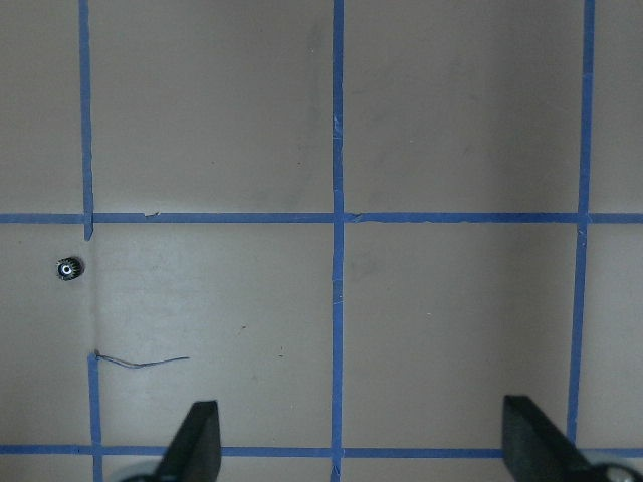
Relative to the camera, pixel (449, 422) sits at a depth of 47.5 cm.
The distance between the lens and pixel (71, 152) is 45.7 cm.
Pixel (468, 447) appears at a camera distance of 47.6 cm.
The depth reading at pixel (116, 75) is 45.0 cm.
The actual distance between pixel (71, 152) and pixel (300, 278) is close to 25.6 cm.
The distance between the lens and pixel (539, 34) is 44.3 cm.
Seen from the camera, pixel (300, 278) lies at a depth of 46.4 cm.
